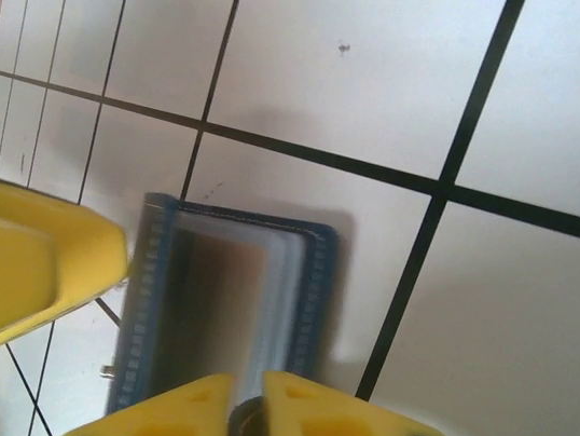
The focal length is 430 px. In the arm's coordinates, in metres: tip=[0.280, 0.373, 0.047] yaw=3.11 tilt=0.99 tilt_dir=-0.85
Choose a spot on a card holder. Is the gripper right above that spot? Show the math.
Card holder: pixel (218, 298)
Where the gripper would land: (339, 379)
Gap right in the image ~ -0.040 m
Gap up in the image ~ 0.024 m
Image right, in the arm's axes = (cos(yaw), sin(yaw)) = (cos(3.11), sin(3.11)) = (-1.000, 0.032)
Image up, in the arm's axes = (-sin(yaw), cos(yaw)) = (-0.032, -1.000)
Move = gap right * image right + gap up * image up = -0.040 * (-1.000, 0.032) + 0.024 * (-0.032, -1.000) = (0.039, -0.025) m
Goal = tip + move = (0.280, 0.373) + (0.039, -0.025) = (0.319, 0.348) m
Length of the move = sqrt(0.039**2 + (-0.025)**2) = 0.046 m
Lined up (within 0.02 m)? 0.046 >= 0.02, so no
